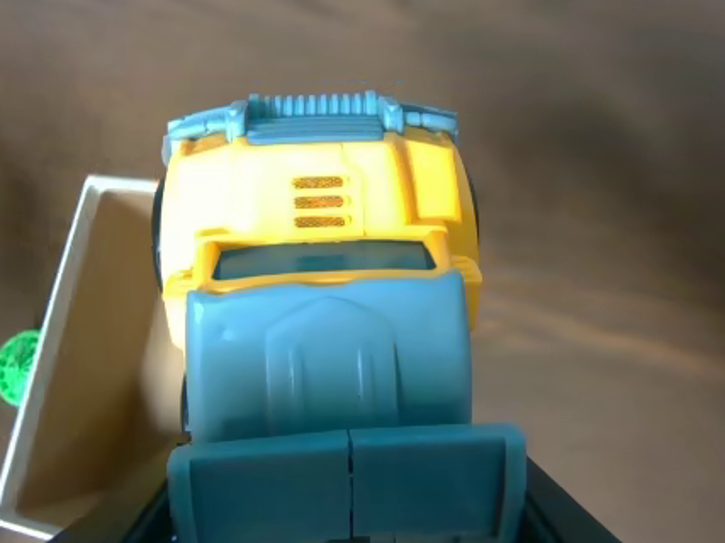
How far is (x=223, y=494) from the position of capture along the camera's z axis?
69 millimetres

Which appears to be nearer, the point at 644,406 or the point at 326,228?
the point at 326,228

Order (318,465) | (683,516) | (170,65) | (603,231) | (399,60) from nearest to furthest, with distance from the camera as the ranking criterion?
(318,465), (683,516), (603,231), (399,60), (170,65)

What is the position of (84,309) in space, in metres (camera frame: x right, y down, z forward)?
(-0.162, 0.022, 0.312)

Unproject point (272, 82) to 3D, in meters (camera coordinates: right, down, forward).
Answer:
(-0.068, -0.142, 0.411)

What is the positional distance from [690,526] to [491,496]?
0.309m

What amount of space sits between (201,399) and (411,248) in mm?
38

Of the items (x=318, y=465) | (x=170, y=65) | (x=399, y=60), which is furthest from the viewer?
(x=170, y=65)

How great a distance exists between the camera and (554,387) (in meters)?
0.336

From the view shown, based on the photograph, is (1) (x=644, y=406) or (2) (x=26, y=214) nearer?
(1) (x=644, y=406)

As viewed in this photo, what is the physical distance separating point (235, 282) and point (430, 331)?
0.029 meters

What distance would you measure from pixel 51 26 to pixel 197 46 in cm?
14.1

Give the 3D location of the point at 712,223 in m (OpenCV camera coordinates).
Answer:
(0.213, -0.029, 0.344)

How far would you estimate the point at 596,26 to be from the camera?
38.4 cm

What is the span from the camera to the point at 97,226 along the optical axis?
31.2cm

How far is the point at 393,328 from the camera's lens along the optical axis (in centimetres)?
7.7

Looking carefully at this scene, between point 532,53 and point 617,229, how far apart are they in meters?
0.136

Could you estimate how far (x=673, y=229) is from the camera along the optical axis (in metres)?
0.347

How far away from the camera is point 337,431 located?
2.86 inches

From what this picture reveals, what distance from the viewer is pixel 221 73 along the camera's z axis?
16.52 inches

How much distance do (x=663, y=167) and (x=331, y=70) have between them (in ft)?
0.766

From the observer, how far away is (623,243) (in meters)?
0.349
